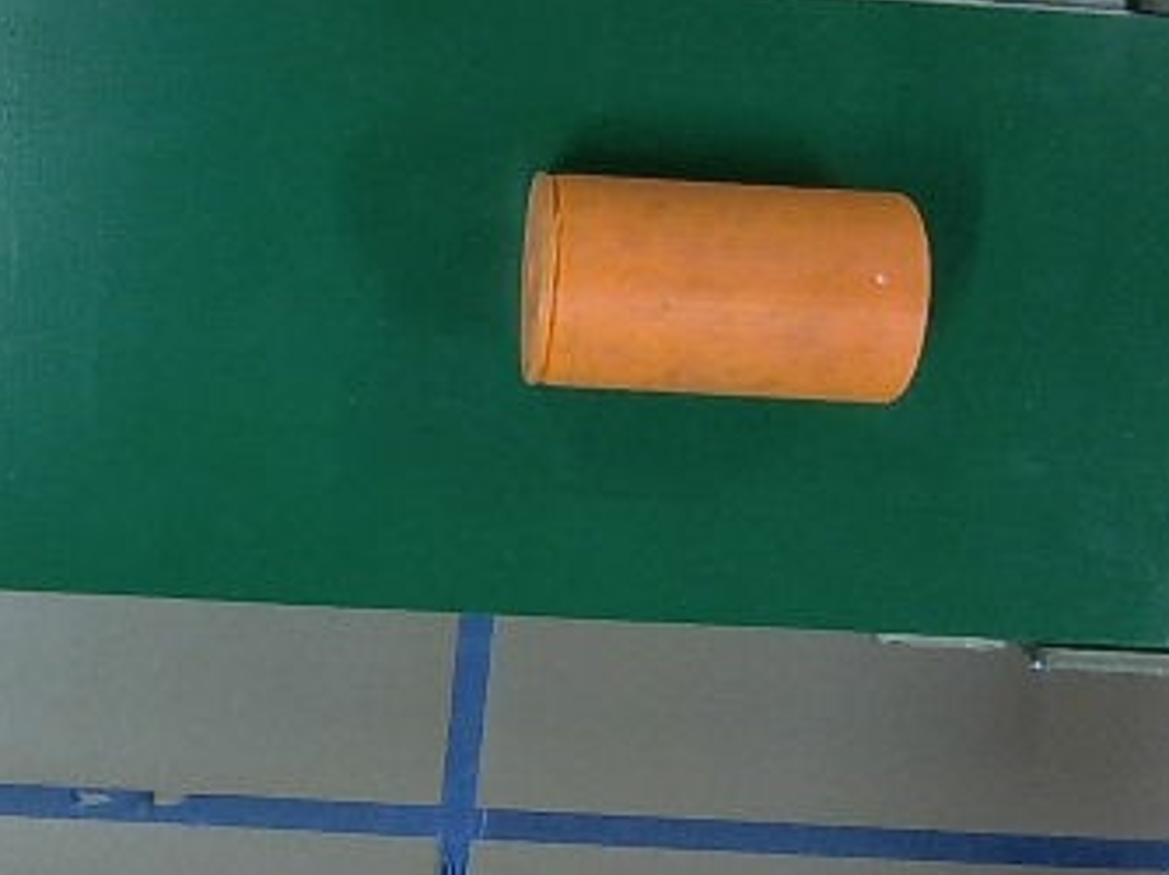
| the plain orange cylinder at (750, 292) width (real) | 4.4cm |
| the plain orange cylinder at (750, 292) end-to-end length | 8.5cm |
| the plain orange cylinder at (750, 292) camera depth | 33.6cm |
